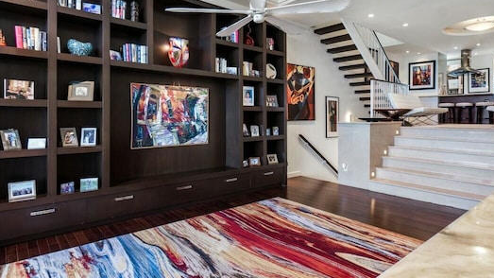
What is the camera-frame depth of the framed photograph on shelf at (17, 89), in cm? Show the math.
Opposite edges: (3, 89), (34, 89)
Real span across the view ≈ 33.6 cm
Span in pixels = 34 − 3 = 31 px
Focal length ≈ 300 px
Distance from the camera = focal length × real span ÷ span in pixels = 300 × 33.6 ÷ 31 = 325.2 cm
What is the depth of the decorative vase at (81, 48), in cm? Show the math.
Opposite edges: (66, 45), (93, 50)
Real span across the view ≈ 31.9 cm
Span in pixels = √((93 − 66)² + (50 − 45)²) = 27 px
Distance from the camera = focal length × real span ÷ span in pixels = 300 × 31.9 ÷ 27 = 354.4 cm
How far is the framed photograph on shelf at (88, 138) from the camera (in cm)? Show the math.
Opposite edges: (88, 127), (88, 146)
Real span across the view ≈ 23.5 cm
Span in pixels = 146 − 127 = 19 px
Distance from the camera = focal length × real span ÷ span in pixels = 300 × 23.5 ÷ 19 = 371.1 cm
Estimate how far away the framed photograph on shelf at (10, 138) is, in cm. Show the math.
Opposite edges: (0, 139), (20, 139)
Real span across the view ≈ 20.5 cm
Span in pixels = 20 − 0 = 20 px
Distance from the camera = focal length × real span ÷ span in pixels = 300 × 20.5 ÷ 20 = 307.5 cm
